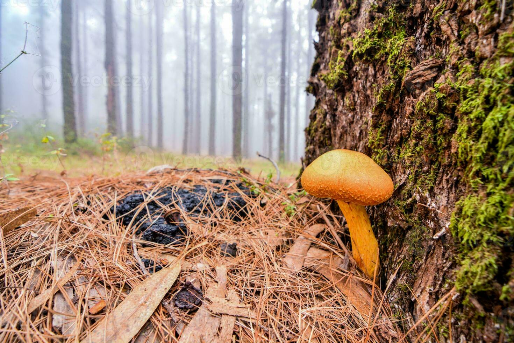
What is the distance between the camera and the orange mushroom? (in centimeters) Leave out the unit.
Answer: 21.9
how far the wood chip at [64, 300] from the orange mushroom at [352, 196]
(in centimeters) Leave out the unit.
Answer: 27.1
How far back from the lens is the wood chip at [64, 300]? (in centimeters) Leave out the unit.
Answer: 21.4
